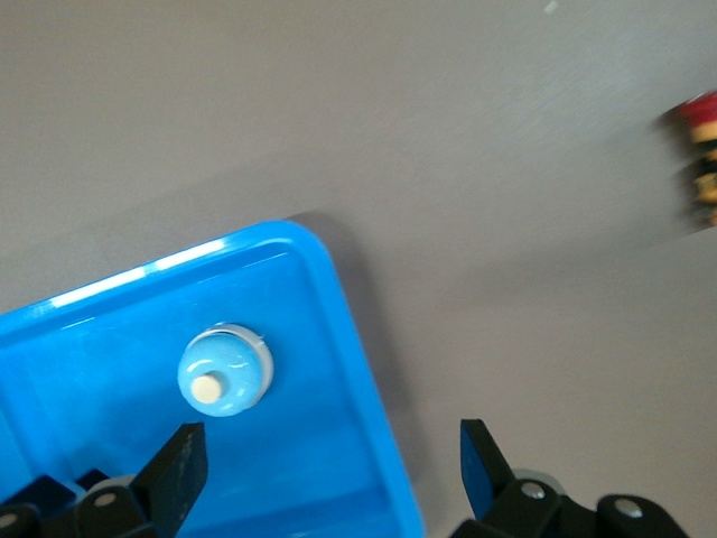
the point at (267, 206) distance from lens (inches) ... 12
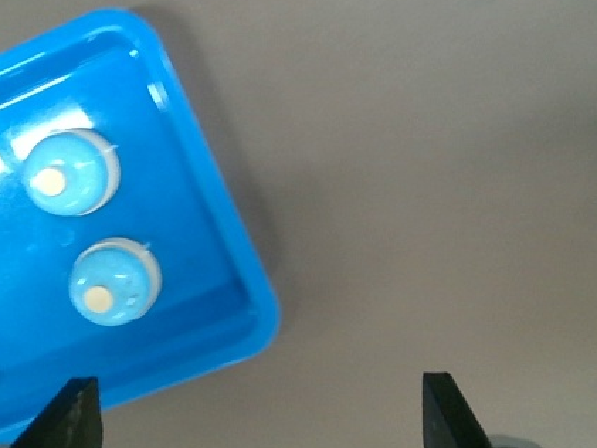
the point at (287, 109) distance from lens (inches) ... 15
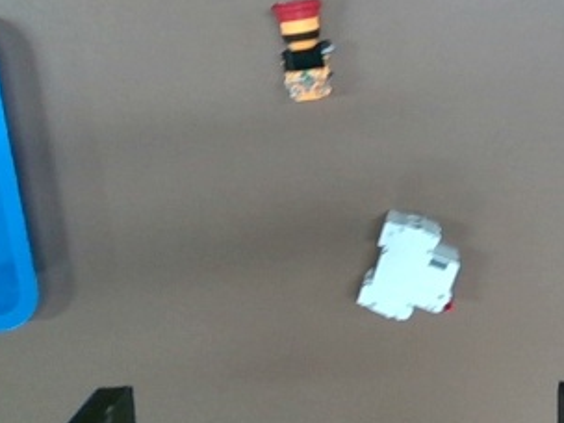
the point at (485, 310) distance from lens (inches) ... 24
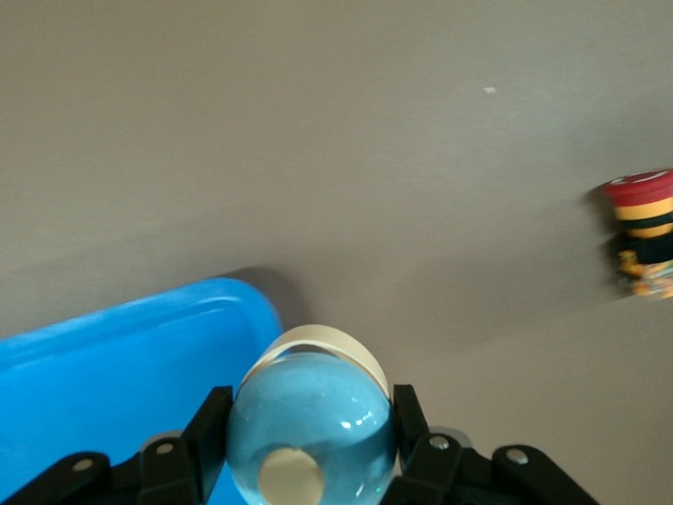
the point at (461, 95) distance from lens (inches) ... 11
